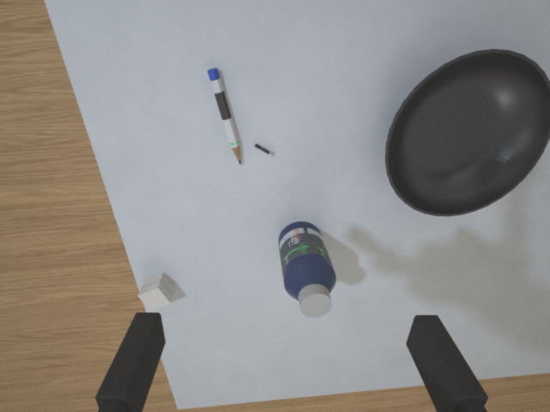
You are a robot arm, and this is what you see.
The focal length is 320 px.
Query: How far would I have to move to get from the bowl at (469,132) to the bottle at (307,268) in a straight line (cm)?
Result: 22.6 cm
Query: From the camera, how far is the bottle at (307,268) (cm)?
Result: 31.0 cm
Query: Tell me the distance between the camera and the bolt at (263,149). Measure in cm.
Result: 33.3 cm
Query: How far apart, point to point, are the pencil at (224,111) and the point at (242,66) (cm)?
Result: 4.4 cm
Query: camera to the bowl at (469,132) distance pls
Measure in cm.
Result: 34.0 cm
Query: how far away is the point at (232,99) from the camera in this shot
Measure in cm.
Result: 31.3 cm
